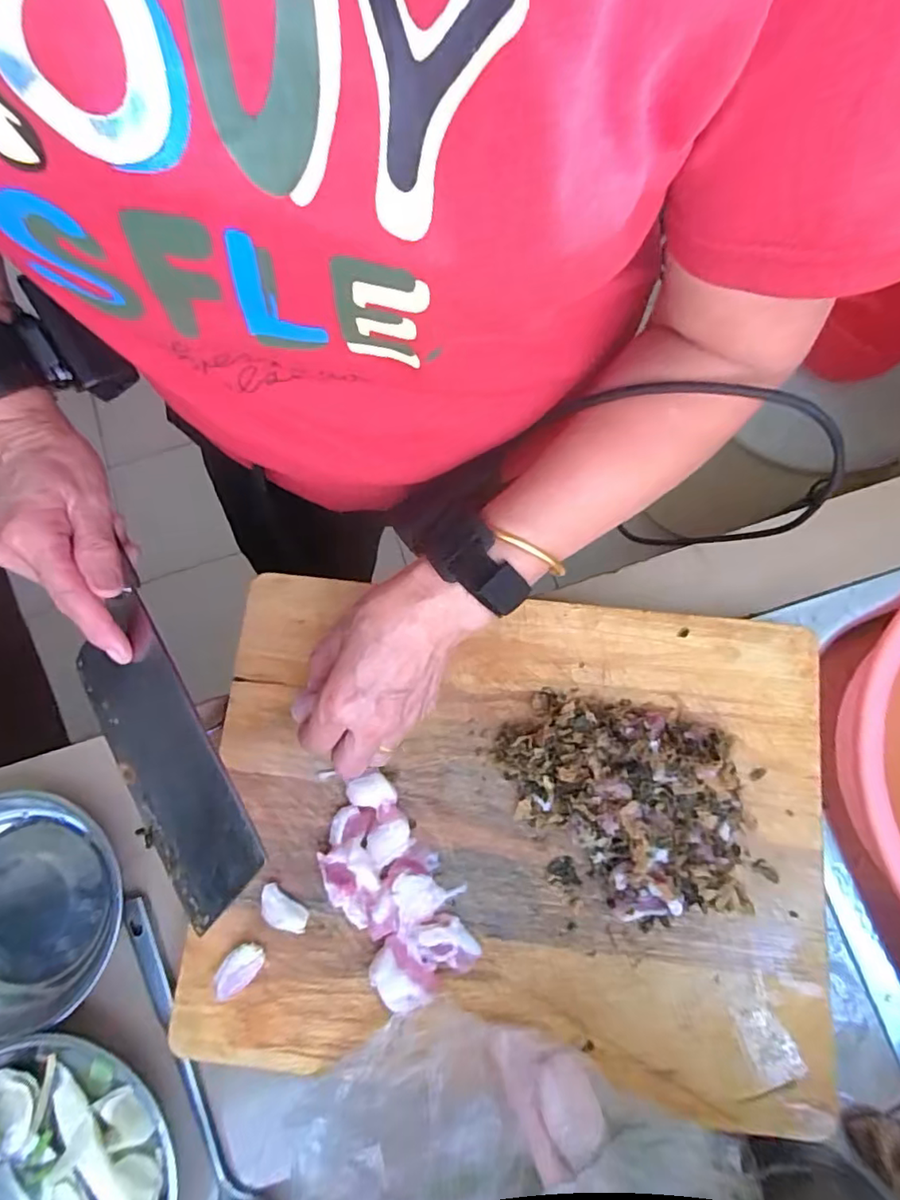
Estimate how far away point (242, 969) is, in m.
0.348
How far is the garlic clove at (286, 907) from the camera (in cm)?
36.0
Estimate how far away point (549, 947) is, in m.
0.349
